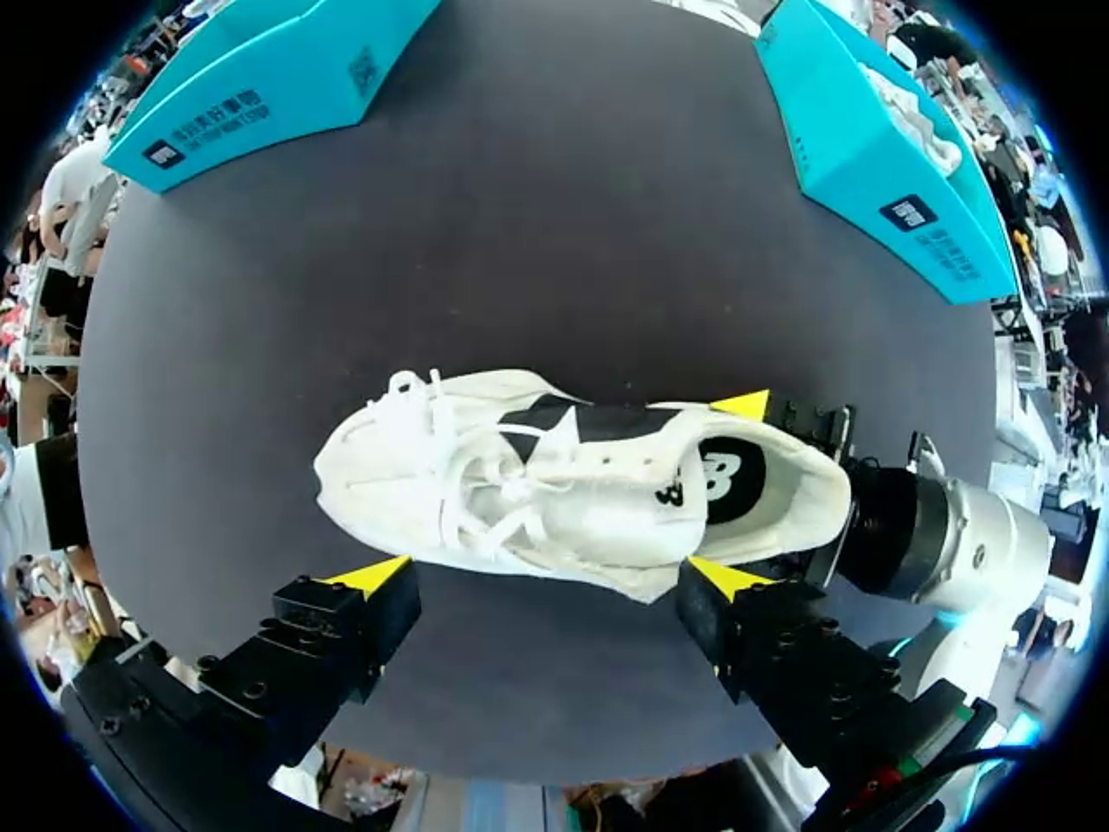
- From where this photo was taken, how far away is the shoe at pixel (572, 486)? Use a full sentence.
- In camera coordinates, the shoe at pixel (572, 486) has a depth of 14.7 cm.
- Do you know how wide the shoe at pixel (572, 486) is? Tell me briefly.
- Width-wise, the shoe at pixel (572, 486) comes in at 7.9 cm.
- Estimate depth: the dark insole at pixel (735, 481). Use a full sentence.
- The picture puts the dark insole at pixel (735, 481) at a depth of 20.3 cm.
